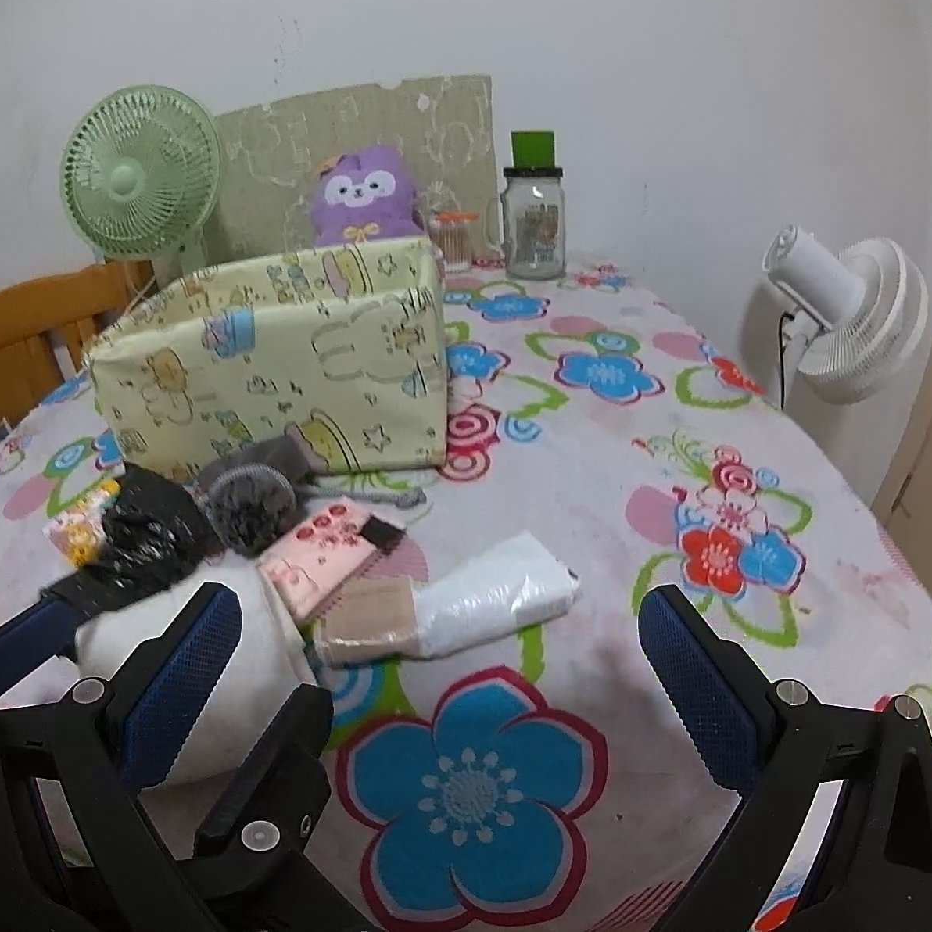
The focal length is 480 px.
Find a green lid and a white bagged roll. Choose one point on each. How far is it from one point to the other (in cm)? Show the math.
Green lid: pixel (532, 150), depth: about 46.7 cm
White bagged roll: pixel (498, 604), depth: about 16.3 cm
Gap across the image: about 40.8 cm
Depth gap = 46.7 - 16.3 = 30.4 cm
Straight-line distance = sqrt(gap across the image^2 + depth gap^2) = sqrt(40.8^2 + 30.4^2) = 50.9 cm
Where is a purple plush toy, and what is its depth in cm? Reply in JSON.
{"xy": [365, 190], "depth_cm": 53.0}
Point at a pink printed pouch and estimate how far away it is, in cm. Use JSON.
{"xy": [330, 553], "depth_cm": 19.9}
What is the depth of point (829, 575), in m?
0.164
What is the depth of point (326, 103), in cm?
53.4
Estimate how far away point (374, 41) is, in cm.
48.1
